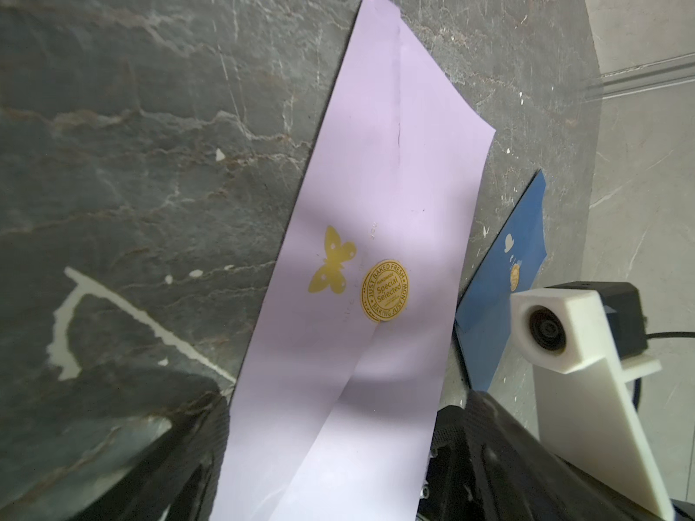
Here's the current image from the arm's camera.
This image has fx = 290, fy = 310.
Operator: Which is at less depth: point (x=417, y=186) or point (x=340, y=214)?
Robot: Point (x=340, y=214)
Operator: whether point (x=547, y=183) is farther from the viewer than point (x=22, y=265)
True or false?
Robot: True
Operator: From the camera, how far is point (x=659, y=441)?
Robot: 0.55m
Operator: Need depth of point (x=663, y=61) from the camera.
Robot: 0.53m
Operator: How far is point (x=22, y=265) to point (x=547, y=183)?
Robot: 0.43m
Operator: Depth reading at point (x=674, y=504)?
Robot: 0.14m
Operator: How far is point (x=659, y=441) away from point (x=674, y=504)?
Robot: 0.62m
